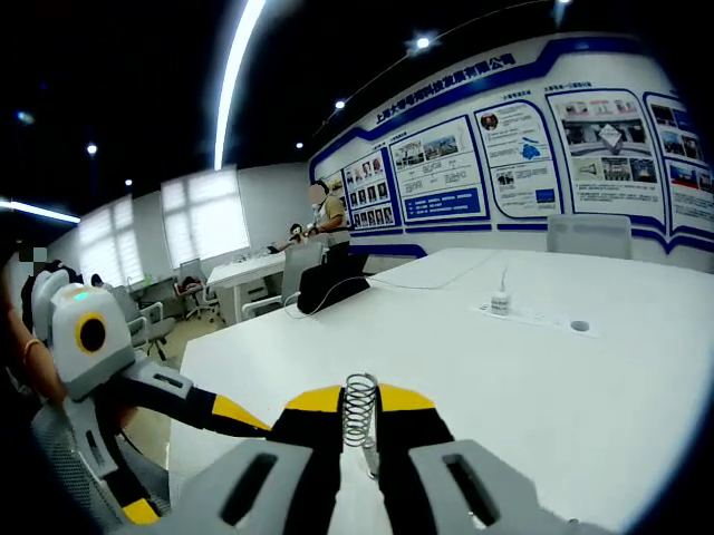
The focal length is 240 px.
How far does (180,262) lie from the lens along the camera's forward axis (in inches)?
133.11

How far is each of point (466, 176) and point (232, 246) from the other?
4.003 m

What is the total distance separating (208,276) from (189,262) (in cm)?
53.5

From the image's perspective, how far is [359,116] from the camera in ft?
9.470

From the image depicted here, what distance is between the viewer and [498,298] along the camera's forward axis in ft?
1.267

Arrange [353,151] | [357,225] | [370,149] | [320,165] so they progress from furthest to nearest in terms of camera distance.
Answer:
[320,165] > [357,225] > [353,151] > [370,149]

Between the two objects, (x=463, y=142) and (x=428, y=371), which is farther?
(x=463, y=142)

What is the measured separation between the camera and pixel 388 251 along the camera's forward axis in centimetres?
342.2

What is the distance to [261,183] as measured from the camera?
4.137m

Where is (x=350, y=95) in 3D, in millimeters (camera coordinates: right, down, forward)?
(-148, -2571, 2617)

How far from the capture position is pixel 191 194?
3.374 m

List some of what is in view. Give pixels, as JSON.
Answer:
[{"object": "spring", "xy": [359, 411]}]

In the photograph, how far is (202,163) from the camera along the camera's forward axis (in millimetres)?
3399

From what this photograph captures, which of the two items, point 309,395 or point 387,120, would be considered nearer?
point 309,395

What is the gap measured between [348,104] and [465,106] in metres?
1.904

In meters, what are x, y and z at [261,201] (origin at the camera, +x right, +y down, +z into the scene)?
(-1.967, -1.471, 4.179)

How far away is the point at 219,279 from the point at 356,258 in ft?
5.316

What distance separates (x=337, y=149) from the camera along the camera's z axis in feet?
11.769
